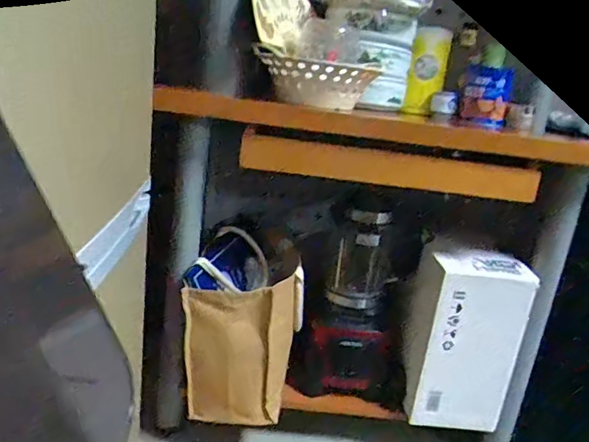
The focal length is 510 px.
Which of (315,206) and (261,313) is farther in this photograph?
(315,206)

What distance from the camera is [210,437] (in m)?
1.066

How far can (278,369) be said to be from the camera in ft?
3.683

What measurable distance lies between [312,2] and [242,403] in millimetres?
874

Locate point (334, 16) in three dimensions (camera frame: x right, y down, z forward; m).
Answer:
(0.087, -0.443, 1.117)

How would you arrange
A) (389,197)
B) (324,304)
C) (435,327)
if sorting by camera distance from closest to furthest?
(389,197) → (435,327) → (324,304)

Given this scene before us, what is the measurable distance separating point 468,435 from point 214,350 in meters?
0.633

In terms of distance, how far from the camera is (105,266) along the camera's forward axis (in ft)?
1.792

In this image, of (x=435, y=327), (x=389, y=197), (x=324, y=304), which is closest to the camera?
(x=389, y=197)

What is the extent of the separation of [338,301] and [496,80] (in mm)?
597

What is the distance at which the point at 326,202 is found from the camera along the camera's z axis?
111.2 centimetres

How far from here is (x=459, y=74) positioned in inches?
46.78

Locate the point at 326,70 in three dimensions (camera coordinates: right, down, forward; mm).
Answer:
(56, -264, 905)

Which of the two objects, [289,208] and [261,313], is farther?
[289,208]

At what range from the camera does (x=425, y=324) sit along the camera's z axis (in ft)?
3.711

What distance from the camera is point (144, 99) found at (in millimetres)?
733

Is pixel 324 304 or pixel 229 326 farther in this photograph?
pixel 324 304

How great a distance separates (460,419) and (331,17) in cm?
94.3

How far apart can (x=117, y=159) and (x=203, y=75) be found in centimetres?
35.2

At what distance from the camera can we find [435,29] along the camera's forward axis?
44.26 inches

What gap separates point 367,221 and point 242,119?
1.107 ft

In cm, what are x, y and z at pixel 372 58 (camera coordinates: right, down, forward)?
(16.7, -34.9, 110.6)

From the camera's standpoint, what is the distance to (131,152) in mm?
758
